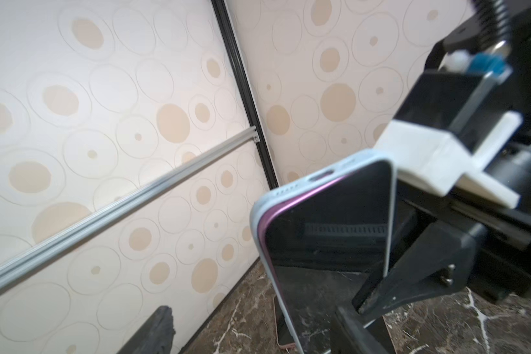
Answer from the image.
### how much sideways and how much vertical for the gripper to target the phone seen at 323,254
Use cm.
3.9 centimeters right and 1.0 centimeters up.

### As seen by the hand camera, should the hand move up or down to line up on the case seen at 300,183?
Up.

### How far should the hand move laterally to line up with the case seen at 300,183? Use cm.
2.4 centimeters right.

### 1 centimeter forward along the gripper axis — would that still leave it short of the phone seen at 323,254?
Yes.

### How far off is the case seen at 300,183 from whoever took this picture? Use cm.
~9.8 centimeters.

